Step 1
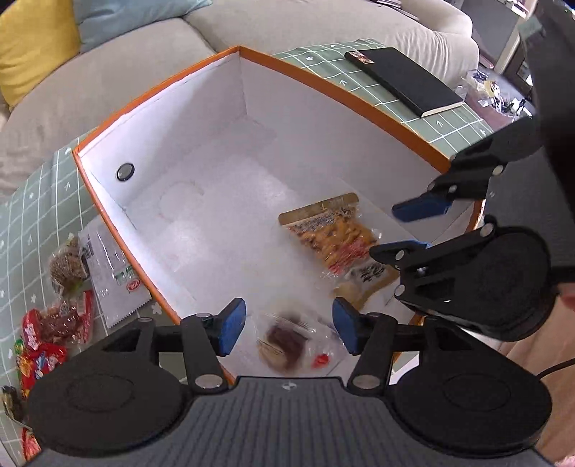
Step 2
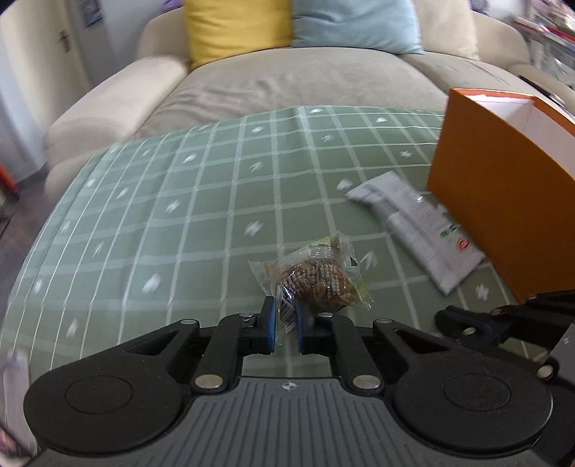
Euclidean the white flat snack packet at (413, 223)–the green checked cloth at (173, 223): 235mm.
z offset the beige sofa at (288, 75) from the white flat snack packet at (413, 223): 292mm.
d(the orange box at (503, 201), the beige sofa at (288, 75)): 508mm.
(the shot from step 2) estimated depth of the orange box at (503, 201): 163mm.
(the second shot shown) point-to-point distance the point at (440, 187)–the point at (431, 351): 214mm.
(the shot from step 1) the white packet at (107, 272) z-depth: 237mm.
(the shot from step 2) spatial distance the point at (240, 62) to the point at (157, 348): 791mm.
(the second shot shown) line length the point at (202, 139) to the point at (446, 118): 330mm.
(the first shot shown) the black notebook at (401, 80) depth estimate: 380mm.
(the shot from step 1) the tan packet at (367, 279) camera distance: 240mm.
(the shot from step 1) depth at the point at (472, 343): 69mm.
